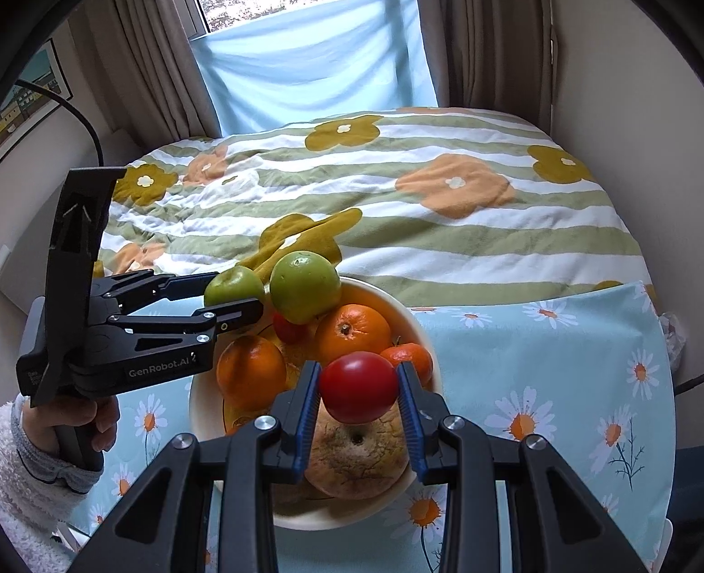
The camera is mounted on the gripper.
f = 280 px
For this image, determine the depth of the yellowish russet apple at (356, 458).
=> Around 12.6 cm
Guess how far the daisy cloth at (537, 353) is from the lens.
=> Around 19.6 cm
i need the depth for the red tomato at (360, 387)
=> Around 10.2 cm
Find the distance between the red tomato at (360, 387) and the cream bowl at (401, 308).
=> Around 11.3 cm
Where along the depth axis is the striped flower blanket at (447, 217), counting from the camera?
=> Around 54.7 cm
